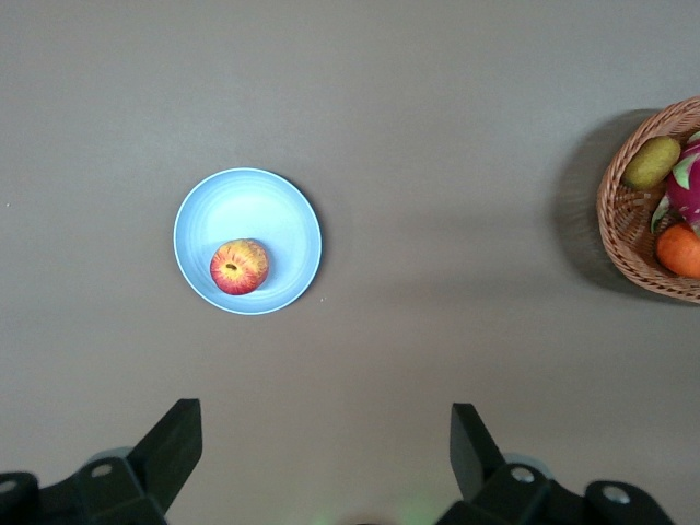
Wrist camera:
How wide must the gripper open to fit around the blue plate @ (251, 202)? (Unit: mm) 202 mm.
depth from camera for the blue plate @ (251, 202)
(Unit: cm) 57.8 cm.
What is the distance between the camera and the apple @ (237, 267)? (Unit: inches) 21.2 in.
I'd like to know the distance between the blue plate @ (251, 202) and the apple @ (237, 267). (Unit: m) 0.097 m.
